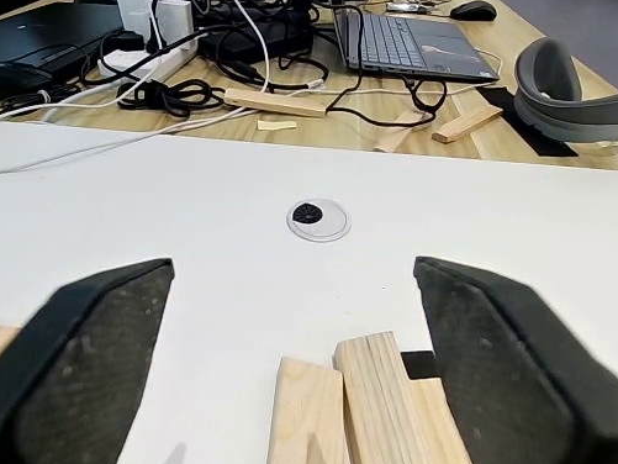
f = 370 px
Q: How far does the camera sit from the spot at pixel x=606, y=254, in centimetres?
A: 32.3 centimetres
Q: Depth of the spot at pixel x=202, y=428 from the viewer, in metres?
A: 0.198 metres
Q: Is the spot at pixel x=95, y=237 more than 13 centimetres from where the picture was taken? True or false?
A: true
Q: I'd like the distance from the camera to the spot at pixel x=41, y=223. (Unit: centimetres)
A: 30.6 centimetres
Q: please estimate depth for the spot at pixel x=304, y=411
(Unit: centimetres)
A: 19.1 centimetres
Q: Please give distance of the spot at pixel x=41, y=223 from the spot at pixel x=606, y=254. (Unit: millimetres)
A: 473 millimetres
